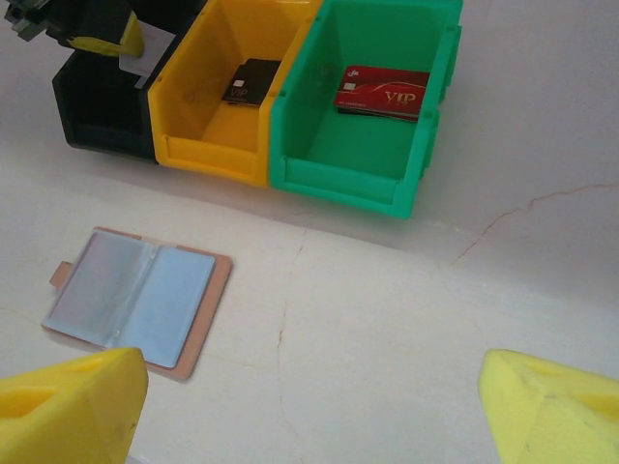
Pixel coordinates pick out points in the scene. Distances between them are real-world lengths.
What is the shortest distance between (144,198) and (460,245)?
301 millimetres

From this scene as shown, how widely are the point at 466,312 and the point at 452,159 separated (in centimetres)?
13.6

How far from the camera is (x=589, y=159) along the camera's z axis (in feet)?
1.011

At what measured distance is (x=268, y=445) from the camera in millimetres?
266

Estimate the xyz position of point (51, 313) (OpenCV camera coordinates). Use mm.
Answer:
(-230, 74, 339)

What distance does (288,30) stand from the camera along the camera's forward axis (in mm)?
381

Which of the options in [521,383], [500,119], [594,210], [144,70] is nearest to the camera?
[521,383]

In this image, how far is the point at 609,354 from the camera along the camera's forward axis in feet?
0.815

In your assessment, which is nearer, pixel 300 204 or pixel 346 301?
pixel 346 301

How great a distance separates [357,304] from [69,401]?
244mm

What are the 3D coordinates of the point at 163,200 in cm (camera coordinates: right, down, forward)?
(-14.3, -3.1, 37.7)

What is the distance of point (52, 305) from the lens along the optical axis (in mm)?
341

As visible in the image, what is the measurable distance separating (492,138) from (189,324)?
30.5cm

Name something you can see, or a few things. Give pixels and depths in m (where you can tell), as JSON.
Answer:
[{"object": "red card", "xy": [383, 92], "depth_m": 0.362}, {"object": "dark card", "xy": [251, 82], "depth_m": 0.409}, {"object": "yellow bin", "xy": [208, 146], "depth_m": 0.334}, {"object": "table", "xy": [435, 320], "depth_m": 0.279}, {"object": "card holder", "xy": [135, 297], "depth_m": 0.327}, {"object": "green bin", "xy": [338, 163]}]

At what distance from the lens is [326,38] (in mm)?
337

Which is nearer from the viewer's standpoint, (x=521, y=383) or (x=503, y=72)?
(x=521, y=383)

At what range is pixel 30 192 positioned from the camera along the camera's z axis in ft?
1.377

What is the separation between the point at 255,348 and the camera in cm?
29.7
